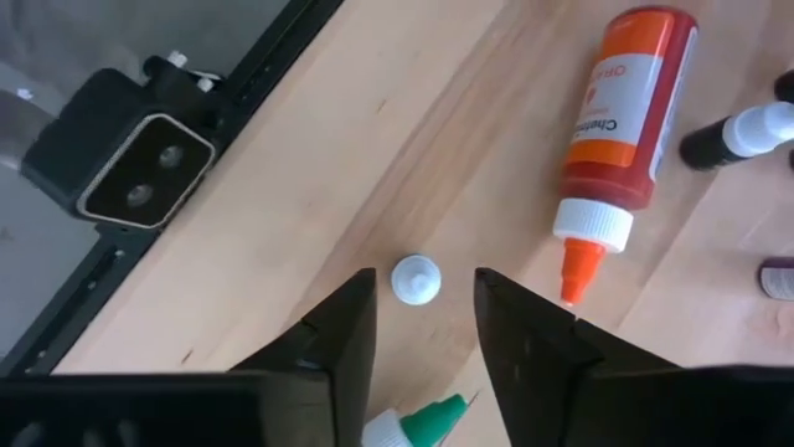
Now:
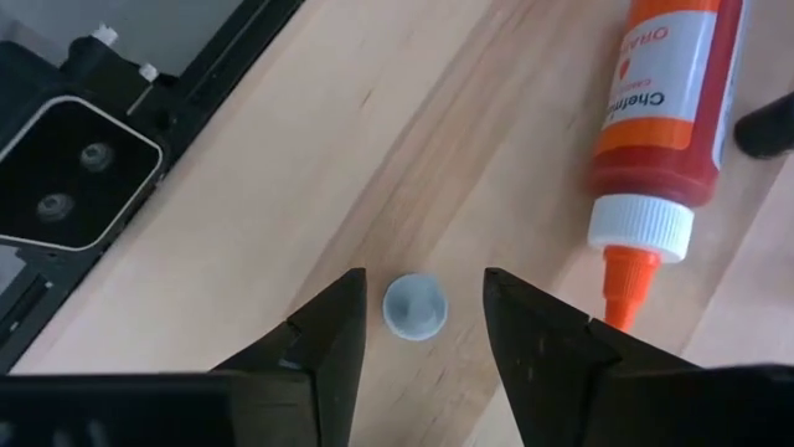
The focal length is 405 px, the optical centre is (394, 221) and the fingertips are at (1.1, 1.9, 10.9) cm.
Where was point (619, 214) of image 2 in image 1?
[576, 214]
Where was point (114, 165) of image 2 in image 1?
[180, 162]
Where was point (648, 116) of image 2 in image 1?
[603, 138]
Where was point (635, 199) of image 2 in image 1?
[589, 203]
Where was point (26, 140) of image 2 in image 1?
[130, 149]
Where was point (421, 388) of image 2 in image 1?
[417, 342]
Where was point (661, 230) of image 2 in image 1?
[606, 228]
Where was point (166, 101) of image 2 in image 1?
[214, 102]
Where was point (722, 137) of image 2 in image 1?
[659, 157]
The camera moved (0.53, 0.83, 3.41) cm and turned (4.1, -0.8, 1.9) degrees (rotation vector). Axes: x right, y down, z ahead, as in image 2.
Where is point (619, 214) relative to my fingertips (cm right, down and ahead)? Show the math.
Same point in image 1: (576, 214)
Lens distortion: small
Without the rotation = (576, 214) rotated by (-4.1, 0.8, -1.9) degrees = (583, 237)
Shift in x = 583 - 619 = -36 px
Pixels from centre = 583 - 394 = 189 px
Depth = (focal length × move right - pixels from centre × move ahead) / shift = (405 × 0.53 - 189 × 3.41) / (-36) = (214.65 - 644.49) / (-36) = -429.84 / (-36) = 11.9 cm
Right of the camera = (x - centre x) × depth / focal length = (619 - 394) × 11.9 / 405 = 6.6 cm
Down from the camera = (y - centre y) × depth / focal length = (214 - 221) × 11.9 / 405 = -0.2 cm
Offset = (right, down, depth) - fingertips = (6.6, -0.2, 11.9) - (1.1, 1.9, 10.9) = (5.5, -2.1, 1.0) cm
Would closing now pinch that exact spot? no
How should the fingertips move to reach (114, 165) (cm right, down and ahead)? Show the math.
Same point in image 1: (180, 162)
Lens distortion: small
Without the rotation = (180, 162) rotated by (-4.1, 0.8, -1.9) degrees = (187, 199)
Shift in x = 187 - 114 = 73 px
Pixels from centre = 187 - 394 = -207 px
Depth = (focal length × move right - pixels from centre × move ahead) / shift = (405 × 0.53 - (-207) × 3.41) / 73 = (214.65 - (-705.87)) / 73 = 920.52 / 73 = 12.6 cm
Right of the camera = (x - centre x) × depth / focal length = (114 - 394) × 12.6 / 405 = -8.7 cm
Down from the camera = (y - centre y) × depth / focal length = (165 - 221) × 12.6 / 405 = -1.7 cm
Offset = (right, down, depth) - fingertips = (-8.7, -1.7, 12.6) - (1.1, 1.9, 10.9) = (-9.8, -3.6, 1.7) cm
Would closing now pinch that exact spot? no
